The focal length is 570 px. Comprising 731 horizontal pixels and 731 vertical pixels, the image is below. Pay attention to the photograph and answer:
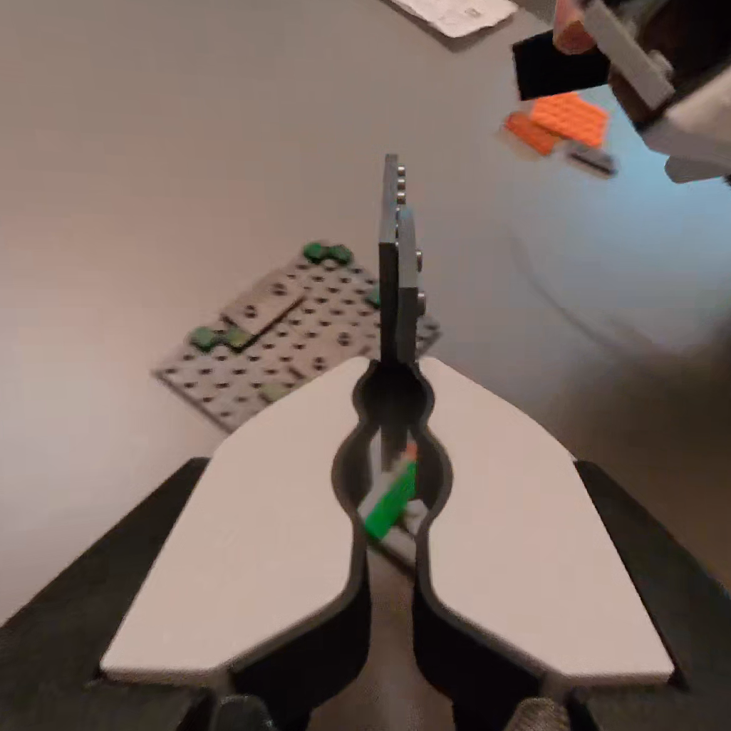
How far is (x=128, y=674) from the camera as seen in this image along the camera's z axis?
0.062 meters

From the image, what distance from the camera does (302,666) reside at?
6.6cm

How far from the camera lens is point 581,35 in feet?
0.399

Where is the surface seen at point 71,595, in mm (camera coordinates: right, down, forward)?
(-36, 29, 71)

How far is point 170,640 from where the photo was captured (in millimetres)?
65

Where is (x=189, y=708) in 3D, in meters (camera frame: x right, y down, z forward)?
(-0.018, 0.036, 0.058)

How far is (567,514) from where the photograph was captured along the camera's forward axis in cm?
8.1

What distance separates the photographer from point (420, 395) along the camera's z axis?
120 mm

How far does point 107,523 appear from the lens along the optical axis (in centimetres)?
17.1

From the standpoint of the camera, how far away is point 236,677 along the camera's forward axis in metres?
0.061

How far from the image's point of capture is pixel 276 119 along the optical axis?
0.299 meters
